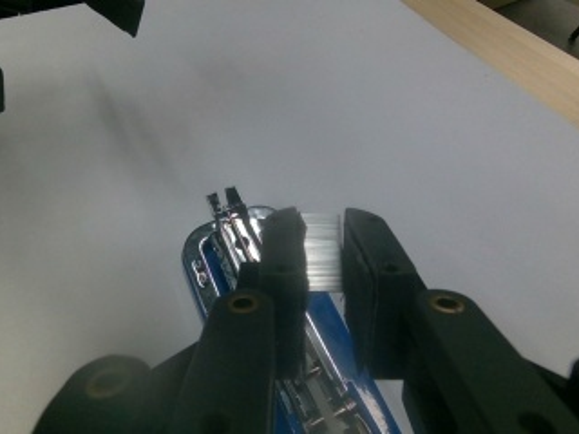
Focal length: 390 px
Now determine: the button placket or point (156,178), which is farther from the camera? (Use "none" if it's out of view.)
none
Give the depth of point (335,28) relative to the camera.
About 345 mm
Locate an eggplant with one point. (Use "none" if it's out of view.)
none
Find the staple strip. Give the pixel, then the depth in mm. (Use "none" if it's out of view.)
(319,254), 97 mm
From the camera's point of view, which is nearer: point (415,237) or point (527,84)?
Point (415,237)
